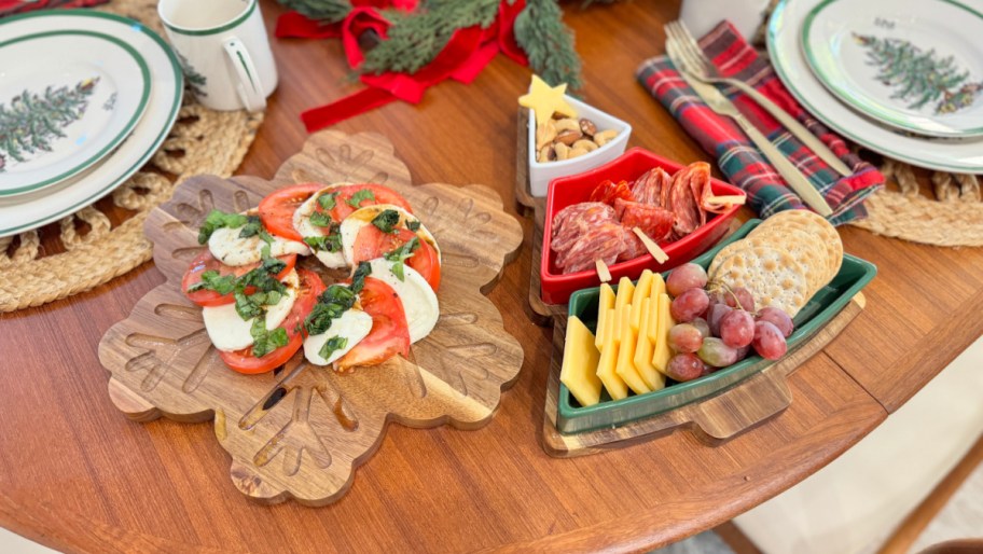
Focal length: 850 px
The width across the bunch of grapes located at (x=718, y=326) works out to 7.3 centimetres.
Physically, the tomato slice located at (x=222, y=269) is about 8.0 centimetres in length.
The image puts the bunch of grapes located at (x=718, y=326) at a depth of 52.2 centimetres.
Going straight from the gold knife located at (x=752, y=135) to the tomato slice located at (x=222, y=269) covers 41.6 centimetres.
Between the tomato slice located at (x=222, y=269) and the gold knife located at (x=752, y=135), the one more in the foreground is the tomato slice.
